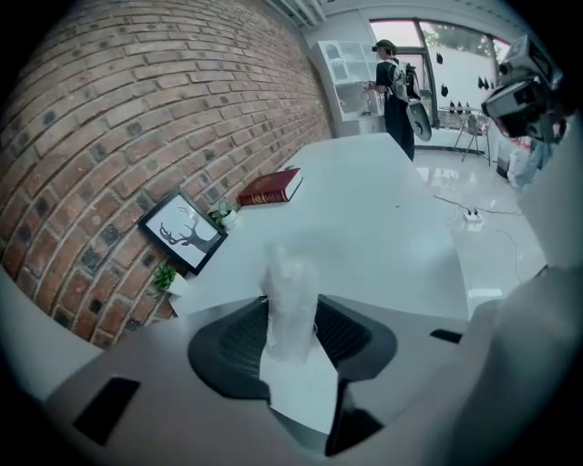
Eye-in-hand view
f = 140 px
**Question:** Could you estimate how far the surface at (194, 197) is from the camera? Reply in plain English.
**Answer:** Somewhere near 36.2 centimetres.

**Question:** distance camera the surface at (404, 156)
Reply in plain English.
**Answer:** Somewhere near 40.9 centimetres.

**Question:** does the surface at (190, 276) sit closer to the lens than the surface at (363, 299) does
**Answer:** No.

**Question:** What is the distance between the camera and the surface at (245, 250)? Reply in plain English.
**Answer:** 32.8 centimetres, roughly.

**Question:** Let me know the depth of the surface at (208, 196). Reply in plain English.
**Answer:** It's about 40.3 centimetres away.

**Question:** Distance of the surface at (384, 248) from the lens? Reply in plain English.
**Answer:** 20.8 centimetres, roughly.

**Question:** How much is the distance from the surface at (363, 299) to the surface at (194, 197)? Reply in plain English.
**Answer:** That's roughly 48.4 centimetres.

